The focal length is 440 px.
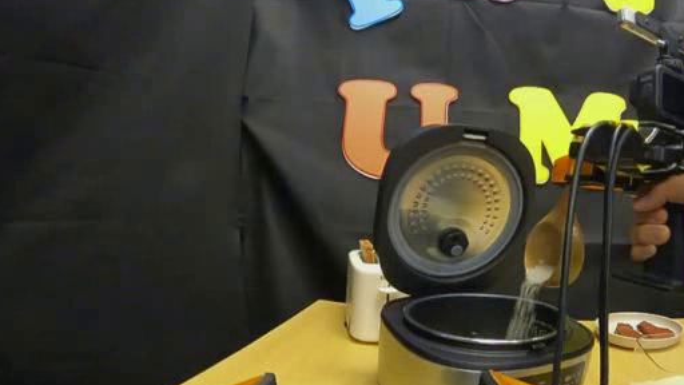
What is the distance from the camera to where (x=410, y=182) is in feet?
1.707

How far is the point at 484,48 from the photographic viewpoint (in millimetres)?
1012

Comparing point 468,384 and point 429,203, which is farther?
point 429,203

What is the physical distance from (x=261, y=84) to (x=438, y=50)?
0.479m

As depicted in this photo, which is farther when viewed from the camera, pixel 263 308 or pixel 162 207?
pixel 263 308

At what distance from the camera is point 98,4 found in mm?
701

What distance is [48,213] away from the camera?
68.2cm

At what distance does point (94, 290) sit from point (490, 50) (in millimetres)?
1137

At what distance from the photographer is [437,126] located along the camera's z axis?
493 millimetres

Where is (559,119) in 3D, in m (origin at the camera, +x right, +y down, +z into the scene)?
(0.541, -0.212, 0.958)

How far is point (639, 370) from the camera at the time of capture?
19.17 inches

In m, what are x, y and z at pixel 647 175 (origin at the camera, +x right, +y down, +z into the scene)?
(0.273, -0.018, 0.312)

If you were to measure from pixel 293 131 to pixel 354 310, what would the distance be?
1.843 ft

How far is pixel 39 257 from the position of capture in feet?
2.166

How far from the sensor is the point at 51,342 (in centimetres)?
65.7

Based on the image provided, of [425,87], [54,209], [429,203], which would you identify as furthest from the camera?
[425,87]

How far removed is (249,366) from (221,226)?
0.521 meters
